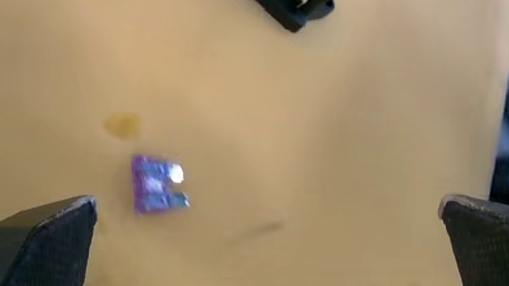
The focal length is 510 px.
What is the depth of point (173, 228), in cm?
16.2
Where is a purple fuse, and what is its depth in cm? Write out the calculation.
Position in the image: (159, 184)
Opposite edges: (158, 158), (162, 212)
Size in pixels = sqrt((162 - 158)^2 + (212 - 158)^2) = 54 px
Real size ≈ 1.7 cm
Distance from the camera = focal length * real size / size in pixels = 510 * 1.7 / 54 = 16.1 cm
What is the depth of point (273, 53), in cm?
22.0
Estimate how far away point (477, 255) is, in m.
0.089
